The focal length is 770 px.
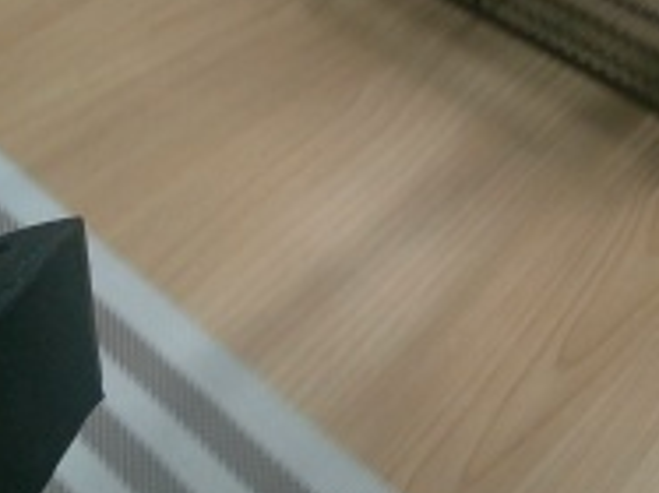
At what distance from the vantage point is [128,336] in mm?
252

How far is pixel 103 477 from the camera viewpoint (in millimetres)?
226

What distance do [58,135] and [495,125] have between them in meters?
0.173

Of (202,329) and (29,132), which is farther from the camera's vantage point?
(29,132)

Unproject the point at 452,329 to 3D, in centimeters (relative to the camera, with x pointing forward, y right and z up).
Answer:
(24.9, 4.1, -2.7)

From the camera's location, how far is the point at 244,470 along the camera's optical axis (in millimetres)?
225

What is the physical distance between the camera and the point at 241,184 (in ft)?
0.944

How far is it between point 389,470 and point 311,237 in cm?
8.8

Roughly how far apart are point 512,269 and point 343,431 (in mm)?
82

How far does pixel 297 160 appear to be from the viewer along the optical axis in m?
0.294

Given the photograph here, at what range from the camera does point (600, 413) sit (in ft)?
0.756

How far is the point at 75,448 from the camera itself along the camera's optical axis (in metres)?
0.230

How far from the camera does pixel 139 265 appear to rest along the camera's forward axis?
0.881 ft

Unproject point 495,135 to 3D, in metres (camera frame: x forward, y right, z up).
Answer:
(0.298, 0.066, 0.044)

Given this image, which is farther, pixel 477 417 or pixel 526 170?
pixel 526 170

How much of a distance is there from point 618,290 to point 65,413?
8.31 inches

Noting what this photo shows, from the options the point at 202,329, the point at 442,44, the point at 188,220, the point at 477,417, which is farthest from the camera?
the point at 442,44

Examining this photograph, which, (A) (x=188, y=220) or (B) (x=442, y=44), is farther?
(B) (x=442, y=44)

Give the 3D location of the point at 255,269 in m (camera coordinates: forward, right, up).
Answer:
(0.266, -0.025, -0.008)

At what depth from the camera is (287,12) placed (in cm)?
34.6

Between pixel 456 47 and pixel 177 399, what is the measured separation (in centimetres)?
19.1

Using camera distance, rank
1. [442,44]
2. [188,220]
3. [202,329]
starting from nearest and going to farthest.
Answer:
[202,329]
[188,220]
[442,44]
